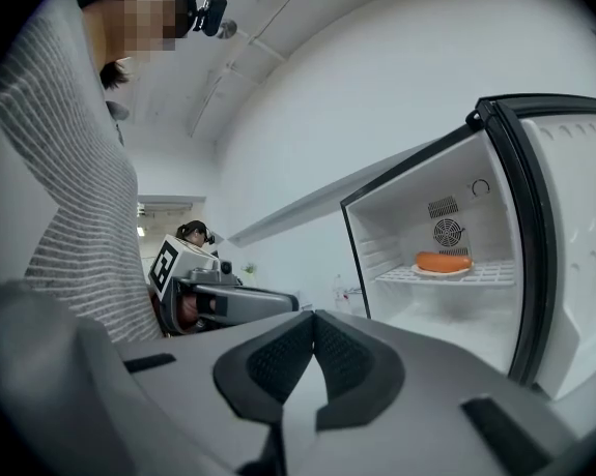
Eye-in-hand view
**Question:** depth of the spot at pixel x=436, y=200
(Unit: mm) A rough figure will do.
**Answer:** 356 mm

**Question:** Report the depth value at the spot at pixel x=372, y=300. (Unit: mm) A rough figure will do.
**Answer:** 426 mm

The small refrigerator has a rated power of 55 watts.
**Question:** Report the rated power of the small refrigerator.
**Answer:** 55 watts

**Question:** Figure out whether the spot at pixel x=239, y=175 or the spot at pixel x=231, y=255 is nearer the camera.
**Answer:** the spot at pixel x=239, y=175

**Question:** Tell me the distance from the viewpoint to the plate at x=420, y=271. (Unit: mm) A rough figure will do.
**Answer:** 335 mm

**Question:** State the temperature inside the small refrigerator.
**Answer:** Can't tell from the photo.

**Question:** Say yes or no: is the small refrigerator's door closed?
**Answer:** No, the refrigerator's door is open.

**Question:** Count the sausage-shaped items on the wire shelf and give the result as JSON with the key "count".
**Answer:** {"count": 1}

